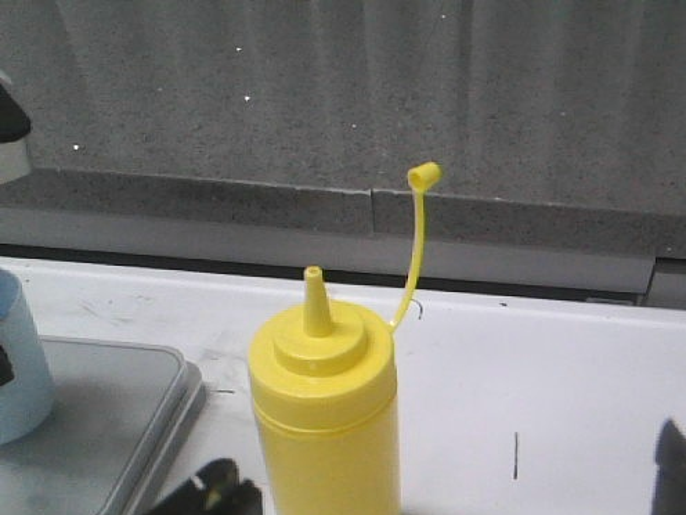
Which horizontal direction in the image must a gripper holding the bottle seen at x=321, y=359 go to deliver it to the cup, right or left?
left
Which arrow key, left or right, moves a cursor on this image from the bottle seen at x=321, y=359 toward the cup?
left
